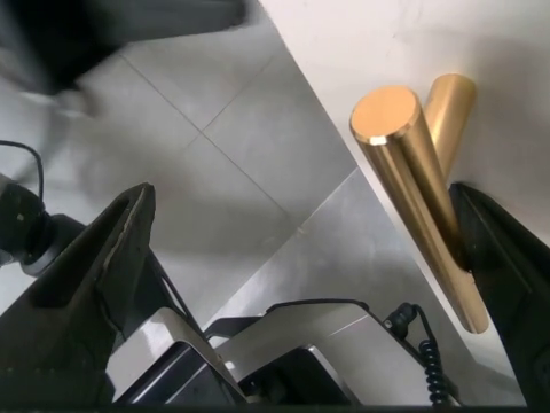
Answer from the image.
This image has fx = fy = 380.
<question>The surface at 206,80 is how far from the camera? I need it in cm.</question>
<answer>Roughly 58.0 cm.</answer>
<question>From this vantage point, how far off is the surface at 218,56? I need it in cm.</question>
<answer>56.6 cm, roughly.</answer>
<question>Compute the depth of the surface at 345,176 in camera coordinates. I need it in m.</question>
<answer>Estimated at 0.869 m.</answer>
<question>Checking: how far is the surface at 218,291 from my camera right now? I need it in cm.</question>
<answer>89.9 cm.</answer>
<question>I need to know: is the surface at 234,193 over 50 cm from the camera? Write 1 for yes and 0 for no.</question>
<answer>1</answer>
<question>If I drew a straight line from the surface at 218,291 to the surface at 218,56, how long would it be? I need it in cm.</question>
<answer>It comes to 54.8 cm.</answer>
